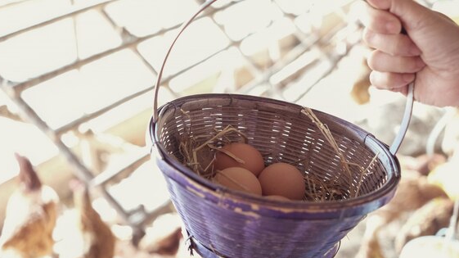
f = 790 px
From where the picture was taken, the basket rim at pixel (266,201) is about 0.701 meters away.
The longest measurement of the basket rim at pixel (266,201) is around 0.231 meters.
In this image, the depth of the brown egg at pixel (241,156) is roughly 0.904 meters.
